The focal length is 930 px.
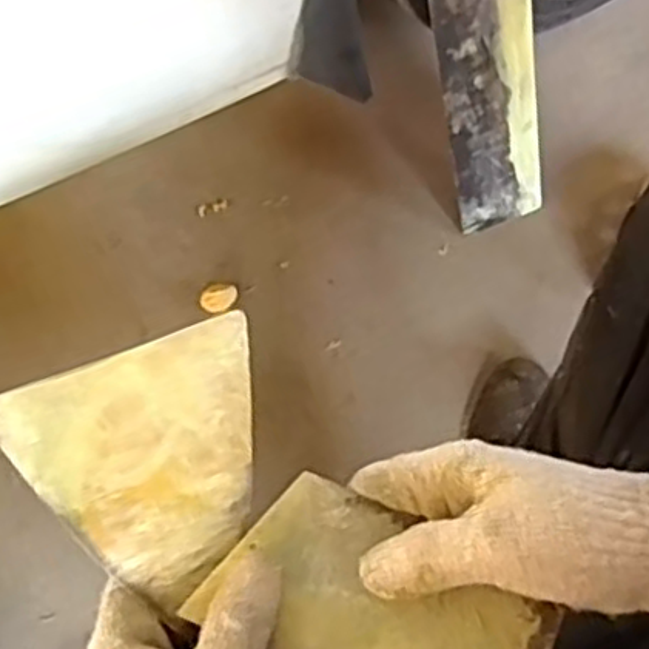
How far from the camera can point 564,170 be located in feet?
3.11

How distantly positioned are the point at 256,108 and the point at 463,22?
0.987 feet

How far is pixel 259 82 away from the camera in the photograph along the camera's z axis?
73.1 centimetres

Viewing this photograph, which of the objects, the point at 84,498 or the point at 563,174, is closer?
the point at 84,498

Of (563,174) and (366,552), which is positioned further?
(563,174)

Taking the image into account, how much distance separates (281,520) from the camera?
0.40 m

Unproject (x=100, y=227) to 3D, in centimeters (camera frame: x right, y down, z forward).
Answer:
(-23.1, -10.1, 96.9)

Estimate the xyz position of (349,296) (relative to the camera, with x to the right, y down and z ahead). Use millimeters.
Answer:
(25, -28, 936)

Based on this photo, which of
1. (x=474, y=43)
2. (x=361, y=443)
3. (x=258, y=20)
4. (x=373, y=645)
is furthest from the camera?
(x=361, y=443)

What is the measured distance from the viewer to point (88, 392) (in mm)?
387

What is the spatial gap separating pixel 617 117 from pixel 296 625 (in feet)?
2.44

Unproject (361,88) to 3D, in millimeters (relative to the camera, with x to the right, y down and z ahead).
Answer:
(30, -194, 752)

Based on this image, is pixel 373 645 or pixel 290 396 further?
pixel 290 396

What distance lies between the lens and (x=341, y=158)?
96.7 centimetres

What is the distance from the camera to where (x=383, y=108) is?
3.212 ft

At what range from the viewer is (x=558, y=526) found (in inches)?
13.87

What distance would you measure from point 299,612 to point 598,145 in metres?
0.71

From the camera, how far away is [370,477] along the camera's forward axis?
0.40 metres

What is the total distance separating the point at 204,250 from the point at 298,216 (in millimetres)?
103

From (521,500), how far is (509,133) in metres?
0.55

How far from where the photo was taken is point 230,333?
0.40m

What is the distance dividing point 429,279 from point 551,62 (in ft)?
0.92

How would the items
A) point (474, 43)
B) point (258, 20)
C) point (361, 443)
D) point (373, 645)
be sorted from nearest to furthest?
point (373, 645) < point (258, 20) < point (474, 43) < point (361, 443)
